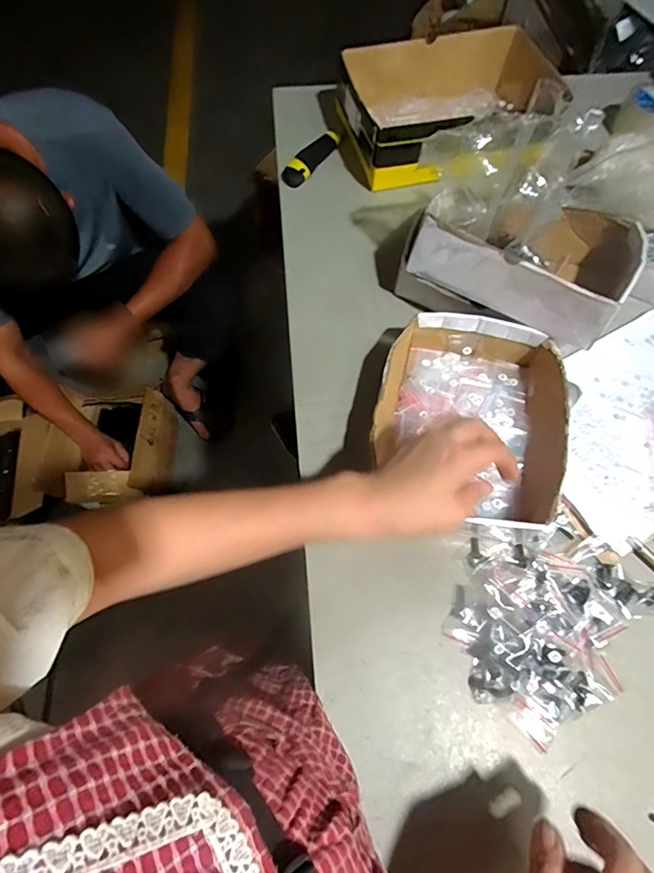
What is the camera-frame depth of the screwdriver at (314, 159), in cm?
71.0
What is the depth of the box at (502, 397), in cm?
49.7
